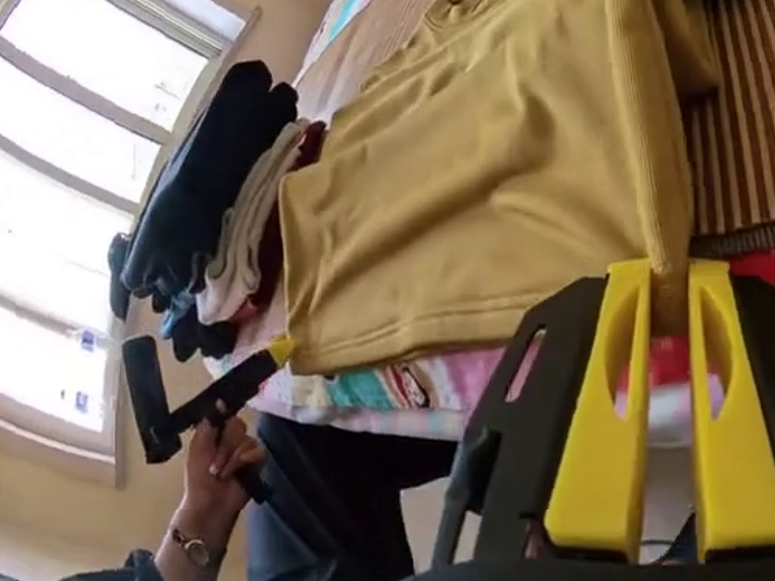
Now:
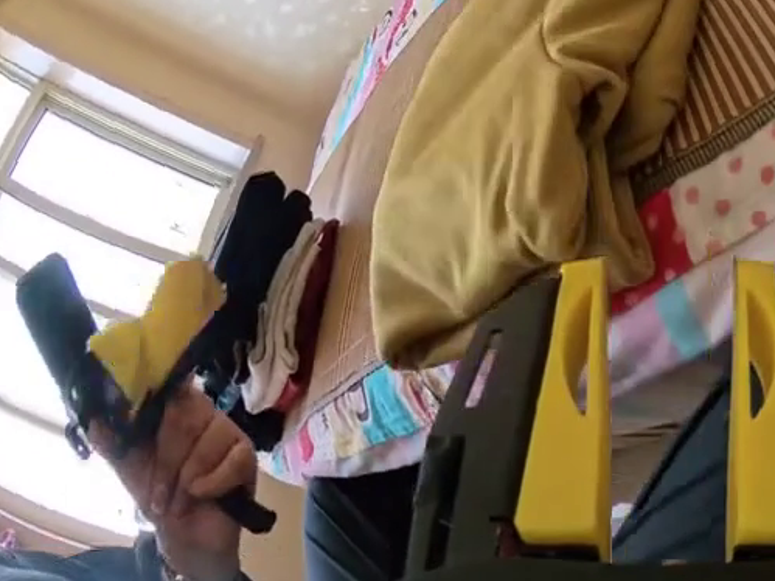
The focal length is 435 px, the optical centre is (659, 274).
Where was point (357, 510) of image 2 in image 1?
[309, 461]
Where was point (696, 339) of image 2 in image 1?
hidden
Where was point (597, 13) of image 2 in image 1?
moved
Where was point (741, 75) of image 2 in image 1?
out of view
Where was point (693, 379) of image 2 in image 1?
hidden
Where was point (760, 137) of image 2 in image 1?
out of view
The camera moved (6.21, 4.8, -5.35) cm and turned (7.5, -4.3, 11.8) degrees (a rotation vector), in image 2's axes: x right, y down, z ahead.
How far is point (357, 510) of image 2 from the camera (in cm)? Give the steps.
Match in image 1: (309, 461)
Lens distortion: too large to triangulate
Depth ≈ 44.7 cm
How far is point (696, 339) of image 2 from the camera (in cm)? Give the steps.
Match in image 1: hidden, so can't triangulate
Depth ≈ 22.6 cm
